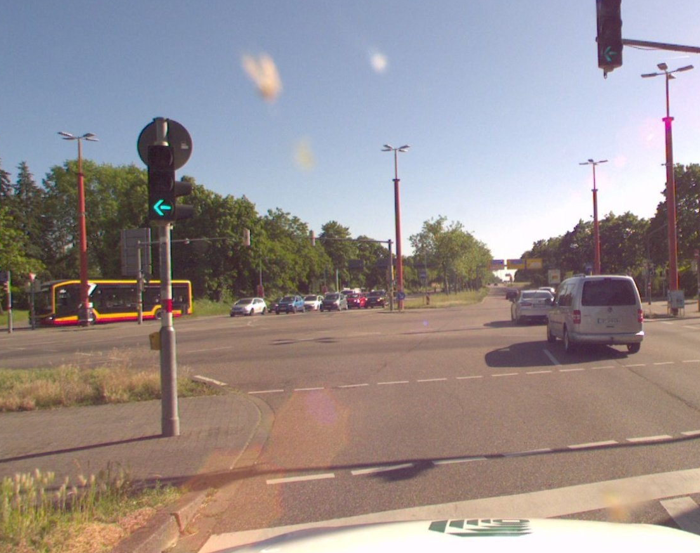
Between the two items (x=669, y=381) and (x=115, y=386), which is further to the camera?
(x=115, y=386)

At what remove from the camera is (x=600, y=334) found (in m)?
12.6

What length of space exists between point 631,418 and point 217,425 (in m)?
4.89

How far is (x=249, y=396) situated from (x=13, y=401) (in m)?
3.26

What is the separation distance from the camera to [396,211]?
48.5m

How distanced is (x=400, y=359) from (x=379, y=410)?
5785 mm

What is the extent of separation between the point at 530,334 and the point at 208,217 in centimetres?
5384

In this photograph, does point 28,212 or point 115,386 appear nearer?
point 115,386

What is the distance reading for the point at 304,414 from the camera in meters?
8.22

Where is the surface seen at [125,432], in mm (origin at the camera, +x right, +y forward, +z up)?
(-2399, 7576, -1750)

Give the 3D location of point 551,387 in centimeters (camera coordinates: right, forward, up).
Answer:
(318, 911, -171)

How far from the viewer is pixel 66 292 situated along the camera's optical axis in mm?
46799

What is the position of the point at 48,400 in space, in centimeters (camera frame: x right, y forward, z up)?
(-431, 1025, -184)

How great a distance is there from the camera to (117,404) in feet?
32.6

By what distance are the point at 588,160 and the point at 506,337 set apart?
1489 inches

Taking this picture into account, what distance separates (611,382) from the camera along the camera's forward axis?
30.9 feet

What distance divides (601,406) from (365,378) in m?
4.73

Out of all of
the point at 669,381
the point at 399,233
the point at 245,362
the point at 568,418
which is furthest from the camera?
the point at 399,233

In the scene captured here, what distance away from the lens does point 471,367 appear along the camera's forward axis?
11.9 m

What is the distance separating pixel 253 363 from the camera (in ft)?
47.1

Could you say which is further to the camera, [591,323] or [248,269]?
[248,269]

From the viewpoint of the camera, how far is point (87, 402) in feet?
33.4

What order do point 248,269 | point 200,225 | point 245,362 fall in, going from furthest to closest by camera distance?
point 248,269
point 200,225
point 245,362
